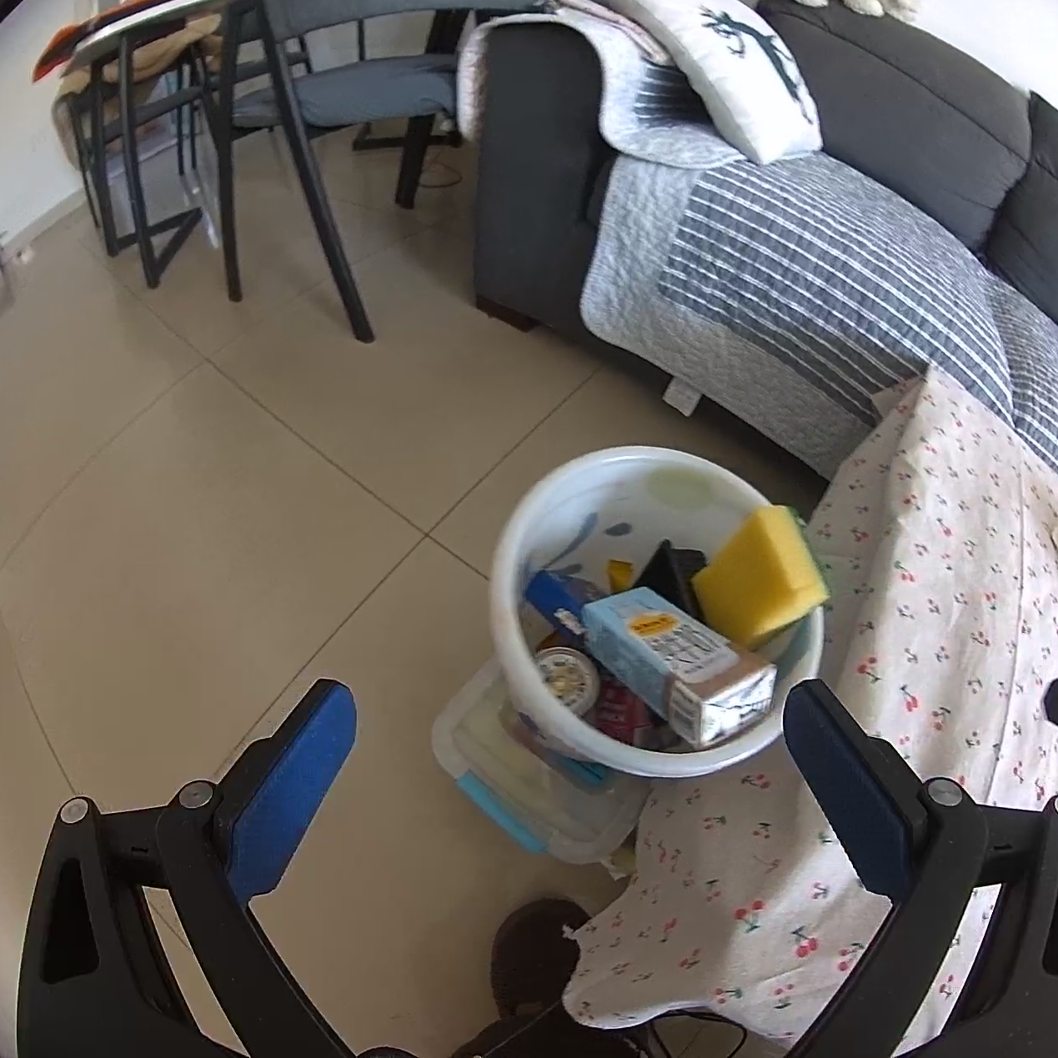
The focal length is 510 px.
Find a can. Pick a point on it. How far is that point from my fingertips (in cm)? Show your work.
Where the fingertips would meet: pixel (573, 672), depth ≈ 13.1 cm
Can: pixel (564, 674), depth ≈ 31.4 cm
Ahead = object depth − fingertip depth = 31.4 − 13.1 = 18.3 cm
Right of the fingertips ≈ -0.6 cm
Down from the fingertips ≈ 5.1 cm
Distance = √(ahead² + right² + down²) = √(18.3² + (-0.6)² + 5.1²) = 19.0 cm
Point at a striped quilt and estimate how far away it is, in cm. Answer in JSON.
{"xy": [798, 291], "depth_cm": 48.7}
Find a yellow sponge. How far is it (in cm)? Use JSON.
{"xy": [759, 578], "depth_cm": 27.0}
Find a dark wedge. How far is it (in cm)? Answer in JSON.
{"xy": [667, 566], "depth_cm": 34.9}
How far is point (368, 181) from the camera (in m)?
1.110
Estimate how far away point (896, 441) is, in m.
0.398
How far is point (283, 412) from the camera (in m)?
0.656
